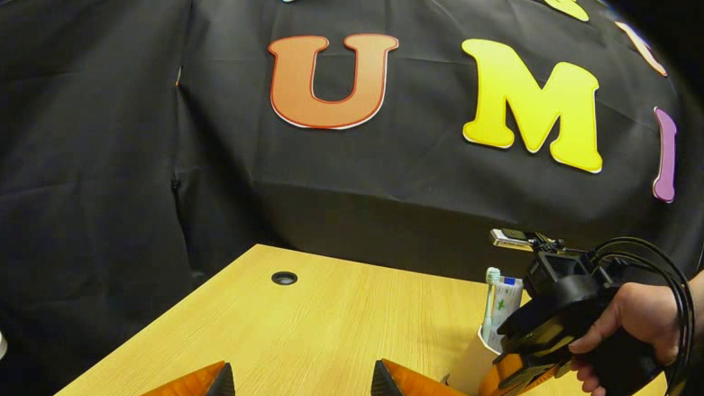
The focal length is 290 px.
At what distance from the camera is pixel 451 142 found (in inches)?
21.55

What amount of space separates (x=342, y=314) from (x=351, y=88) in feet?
1.638

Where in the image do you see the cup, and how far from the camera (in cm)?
(471, 363), 22.2 cm

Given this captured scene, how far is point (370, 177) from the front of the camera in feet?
1.871

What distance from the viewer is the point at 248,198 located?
59.9 cm

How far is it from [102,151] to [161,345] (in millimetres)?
438

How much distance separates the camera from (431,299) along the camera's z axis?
462mm

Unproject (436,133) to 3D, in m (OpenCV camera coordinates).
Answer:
(0.173, -0.154, 0.553)

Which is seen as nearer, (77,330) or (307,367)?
(307,367)

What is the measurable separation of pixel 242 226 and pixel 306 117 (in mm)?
316

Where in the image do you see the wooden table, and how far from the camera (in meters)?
(293, 326), 0.347 meters

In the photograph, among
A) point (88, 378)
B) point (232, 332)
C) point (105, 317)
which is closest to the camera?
point (88, 378)

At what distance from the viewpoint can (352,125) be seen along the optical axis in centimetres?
57.7

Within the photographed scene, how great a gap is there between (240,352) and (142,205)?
16.88 inches

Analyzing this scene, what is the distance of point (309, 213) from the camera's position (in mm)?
586

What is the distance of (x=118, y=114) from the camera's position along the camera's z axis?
41.5 centimetres

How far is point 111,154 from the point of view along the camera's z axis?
41.5 centimetres

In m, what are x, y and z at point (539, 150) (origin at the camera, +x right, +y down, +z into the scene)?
(0.396, -0.134, 0.502)

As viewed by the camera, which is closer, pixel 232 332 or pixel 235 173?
pixel 232 332
